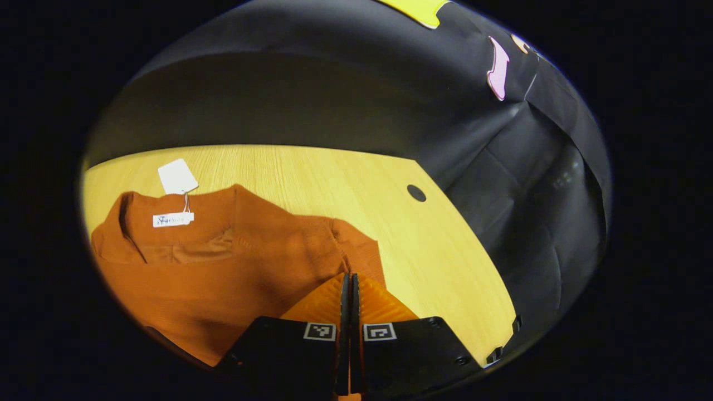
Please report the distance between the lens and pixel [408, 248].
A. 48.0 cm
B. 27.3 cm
B.
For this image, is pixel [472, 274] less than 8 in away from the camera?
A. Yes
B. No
B.
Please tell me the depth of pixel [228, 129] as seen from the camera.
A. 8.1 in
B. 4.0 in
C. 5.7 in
A.
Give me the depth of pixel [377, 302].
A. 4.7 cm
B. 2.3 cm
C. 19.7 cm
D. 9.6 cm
D.
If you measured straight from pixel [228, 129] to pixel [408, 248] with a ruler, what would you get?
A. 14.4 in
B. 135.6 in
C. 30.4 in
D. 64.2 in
A.
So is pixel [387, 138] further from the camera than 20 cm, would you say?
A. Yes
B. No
A.
